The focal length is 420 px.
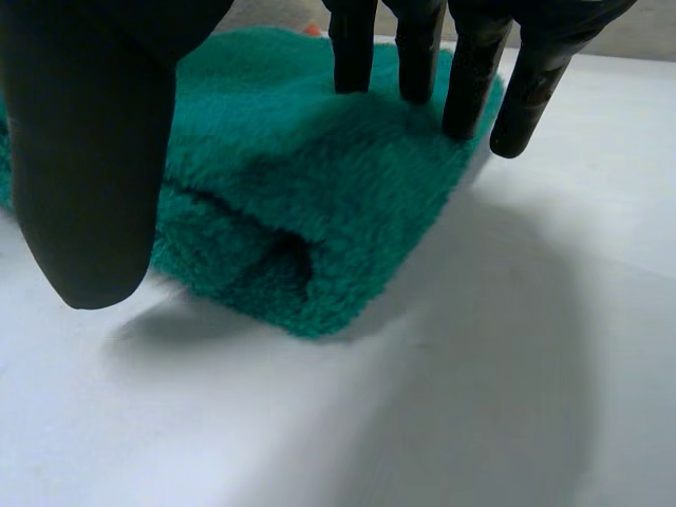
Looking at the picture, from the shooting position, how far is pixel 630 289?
5.15 inches

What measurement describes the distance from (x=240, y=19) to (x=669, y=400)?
462mm

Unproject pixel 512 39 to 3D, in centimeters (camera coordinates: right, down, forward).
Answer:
(26.5, -31.3, 61.2)

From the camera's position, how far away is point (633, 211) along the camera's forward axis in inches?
6.77

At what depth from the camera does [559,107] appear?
307 millimetres

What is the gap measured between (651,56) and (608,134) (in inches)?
15.86

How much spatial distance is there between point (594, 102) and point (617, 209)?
7.45 inches

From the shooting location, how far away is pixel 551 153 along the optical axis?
0.225m

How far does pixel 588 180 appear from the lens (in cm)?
19.8

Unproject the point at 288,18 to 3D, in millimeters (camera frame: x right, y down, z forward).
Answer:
(-50, -256, 457)

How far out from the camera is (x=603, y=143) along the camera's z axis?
240 millimetres

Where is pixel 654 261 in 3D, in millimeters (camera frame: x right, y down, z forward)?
(111, 4, 142)

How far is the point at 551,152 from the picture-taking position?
0.227 metres

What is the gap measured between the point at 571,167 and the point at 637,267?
8.7 cm

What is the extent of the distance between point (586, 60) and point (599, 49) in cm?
7.5

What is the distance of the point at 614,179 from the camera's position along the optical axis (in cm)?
19.9

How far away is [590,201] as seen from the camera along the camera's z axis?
18.0cm
